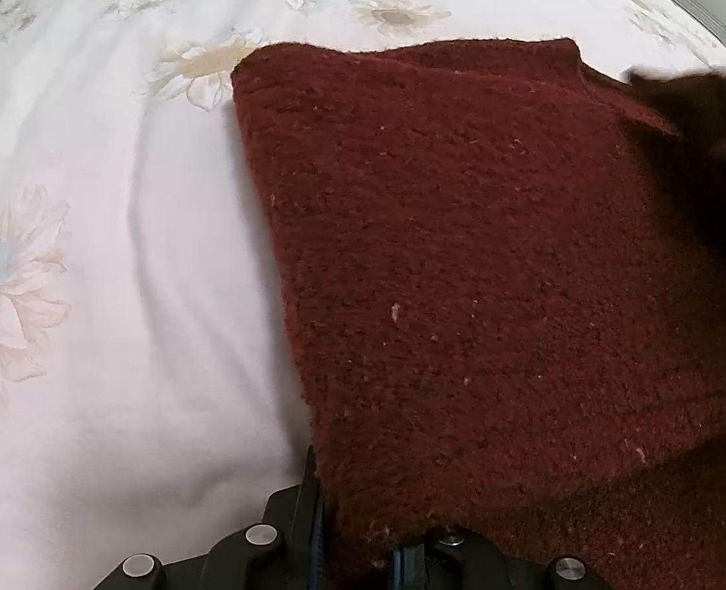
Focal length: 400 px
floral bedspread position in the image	40,303
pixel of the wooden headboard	No wooden headboard visible.
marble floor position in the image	Marble floor not visible.
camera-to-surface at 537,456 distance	8.0 centimetres.
